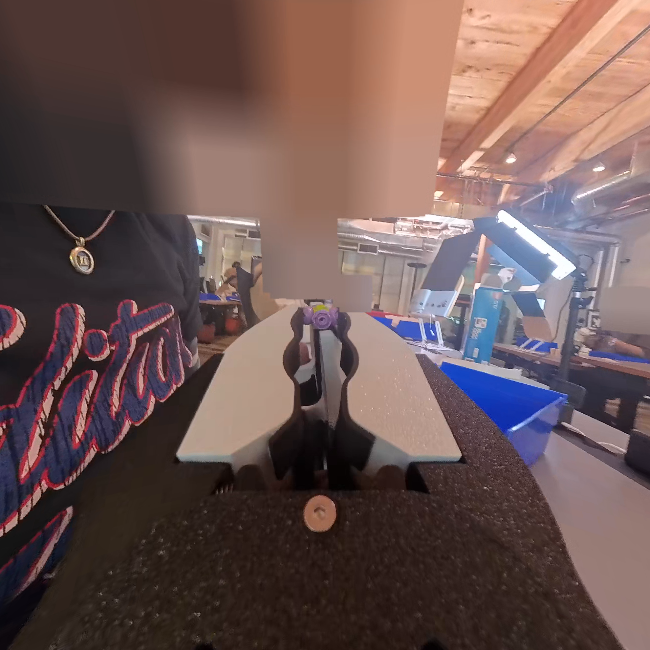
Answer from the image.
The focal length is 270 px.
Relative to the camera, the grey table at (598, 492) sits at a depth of 359 millimeters.
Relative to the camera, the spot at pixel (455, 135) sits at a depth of 3847 millimeters.
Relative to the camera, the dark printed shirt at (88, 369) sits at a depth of 172 millimeters.
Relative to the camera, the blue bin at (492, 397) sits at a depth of 516 millimeters.
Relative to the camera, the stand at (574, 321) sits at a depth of 837 millimeters.
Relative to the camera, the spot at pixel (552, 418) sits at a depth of 410 millimeters.
